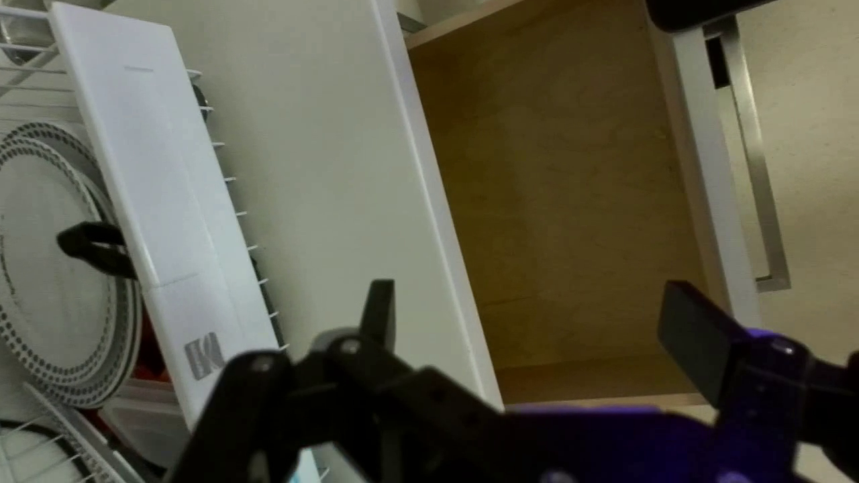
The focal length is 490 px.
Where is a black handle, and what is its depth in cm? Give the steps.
Position in the image: (97, 249)
Endpoints: (92, 266), (112, 224)
Span in the image = sqrt((112 - 92)^2 + (266 - 224)^2) = 47 px
Real span ≈ 3.7 cm
Distance = focal length * real span / span in the image = 490 * 3.7 / 47 = 38.6 cm
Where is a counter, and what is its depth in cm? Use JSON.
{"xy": [323, 147], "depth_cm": 45.1}
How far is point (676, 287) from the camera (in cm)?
15.2
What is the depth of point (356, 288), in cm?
47.5
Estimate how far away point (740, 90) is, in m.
0.417
